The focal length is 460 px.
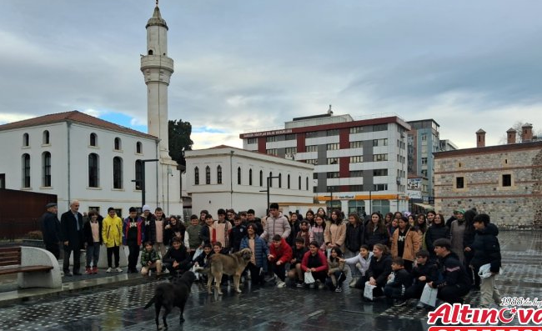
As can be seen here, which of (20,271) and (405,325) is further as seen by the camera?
(20,271)

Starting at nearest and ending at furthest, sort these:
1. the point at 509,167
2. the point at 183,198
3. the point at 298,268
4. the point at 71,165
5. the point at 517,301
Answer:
the point at 517,301 < the point at 298,268 < the point at 71,165 < the point at 509,167 < the point at 183,198

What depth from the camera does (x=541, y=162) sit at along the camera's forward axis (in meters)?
40.5

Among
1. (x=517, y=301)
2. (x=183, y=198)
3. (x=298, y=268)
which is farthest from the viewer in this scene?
(x=183, y=198)

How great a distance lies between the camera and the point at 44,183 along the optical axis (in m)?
36.0

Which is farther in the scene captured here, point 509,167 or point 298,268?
point 509,167

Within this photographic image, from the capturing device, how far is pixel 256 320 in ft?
24.9

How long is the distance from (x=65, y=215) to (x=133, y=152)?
101ft

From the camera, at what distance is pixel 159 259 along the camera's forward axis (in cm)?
1209

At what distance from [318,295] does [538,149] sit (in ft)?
126

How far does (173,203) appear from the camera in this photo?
45.8 m

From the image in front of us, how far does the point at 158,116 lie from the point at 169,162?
15.5 ft

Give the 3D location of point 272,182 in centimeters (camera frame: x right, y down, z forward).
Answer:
(17, 230, 6261)

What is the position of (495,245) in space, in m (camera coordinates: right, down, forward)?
(3.92, 1.40, 7.98)

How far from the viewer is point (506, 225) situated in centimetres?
4195

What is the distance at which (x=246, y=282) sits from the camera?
11.5m

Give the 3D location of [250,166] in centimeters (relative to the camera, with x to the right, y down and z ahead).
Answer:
(-259, 11, 5776)

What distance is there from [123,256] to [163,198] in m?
31.2

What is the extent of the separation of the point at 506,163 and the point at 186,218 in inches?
1353

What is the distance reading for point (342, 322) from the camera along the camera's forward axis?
744 cm

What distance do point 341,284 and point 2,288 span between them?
7.64 m

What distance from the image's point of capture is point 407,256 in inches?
394

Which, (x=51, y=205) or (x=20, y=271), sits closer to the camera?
(x=20, y=271)
